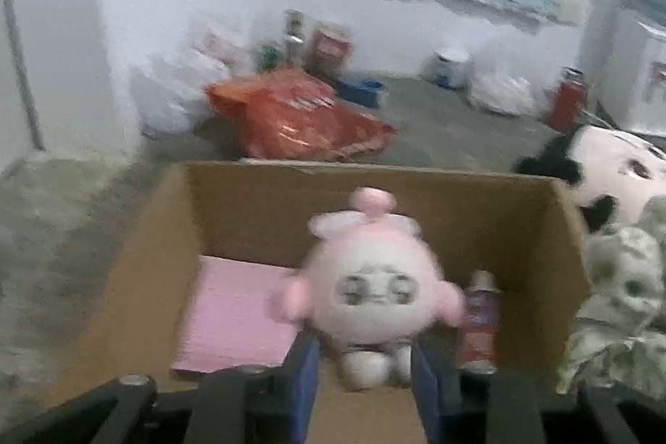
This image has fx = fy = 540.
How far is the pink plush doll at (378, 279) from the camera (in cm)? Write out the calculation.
Physical size ~ 9.4 cm
Edges: (327, 335), (418, 237)
Size in the image = sqrt((418 - 327)**2 + (335 - 237)**2) = 134 px
Distance = focal length * physical size / size in the image = 540 * 9.4 / 134 = 37.9 cm
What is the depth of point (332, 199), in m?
0.407
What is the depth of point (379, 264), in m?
0.363
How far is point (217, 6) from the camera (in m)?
1.721
